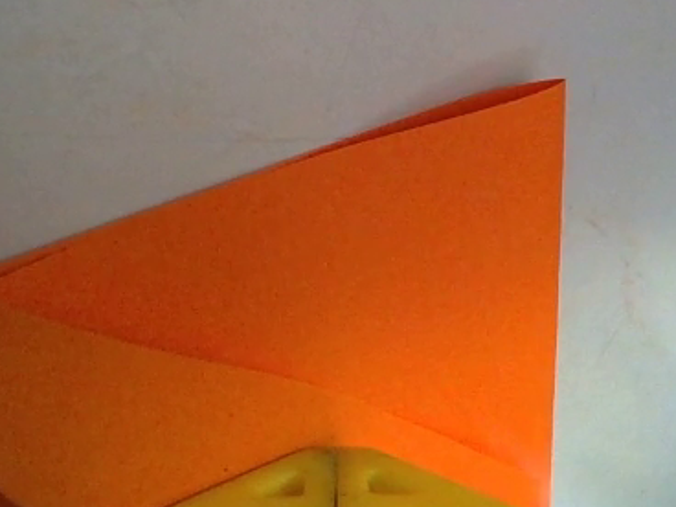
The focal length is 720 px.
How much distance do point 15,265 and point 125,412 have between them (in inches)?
0.71

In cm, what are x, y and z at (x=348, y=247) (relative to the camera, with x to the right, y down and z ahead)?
(0.1, -0.1, 8.4)

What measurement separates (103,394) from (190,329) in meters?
0.011

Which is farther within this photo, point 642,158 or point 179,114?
point 642,158

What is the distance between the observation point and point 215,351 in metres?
0.076

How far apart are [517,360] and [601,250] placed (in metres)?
0.027

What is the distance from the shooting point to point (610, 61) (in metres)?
0.111

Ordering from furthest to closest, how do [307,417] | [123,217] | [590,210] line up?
[590,210] > [307,417] > [123,217]

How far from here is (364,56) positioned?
8.0 centimetres

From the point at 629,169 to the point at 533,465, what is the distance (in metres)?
0.054

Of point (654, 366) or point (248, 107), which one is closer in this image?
point (248, 107)

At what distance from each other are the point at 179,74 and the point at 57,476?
1.52 inches

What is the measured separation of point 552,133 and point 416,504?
5.6 cm

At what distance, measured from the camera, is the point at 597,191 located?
120 mm

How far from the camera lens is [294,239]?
79 mm

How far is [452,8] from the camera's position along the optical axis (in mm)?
86

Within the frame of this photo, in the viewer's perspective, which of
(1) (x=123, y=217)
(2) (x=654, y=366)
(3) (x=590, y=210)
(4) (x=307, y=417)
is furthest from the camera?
(2) (x=654, y=366)

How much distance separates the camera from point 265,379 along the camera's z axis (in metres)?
0.081

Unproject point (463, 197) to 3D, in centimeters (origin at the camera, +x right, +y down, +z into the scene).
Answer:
(1.6, -0.7, 9.5)

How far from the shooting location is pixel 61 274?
0.063m

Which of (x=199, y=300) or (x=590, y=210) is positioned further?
(x=590, y=210)

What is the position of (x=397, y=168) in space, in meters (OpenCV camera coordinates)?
(0.007, -0.010, 0.086)

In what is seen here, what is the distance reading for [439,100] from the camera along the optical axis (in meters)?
0.089
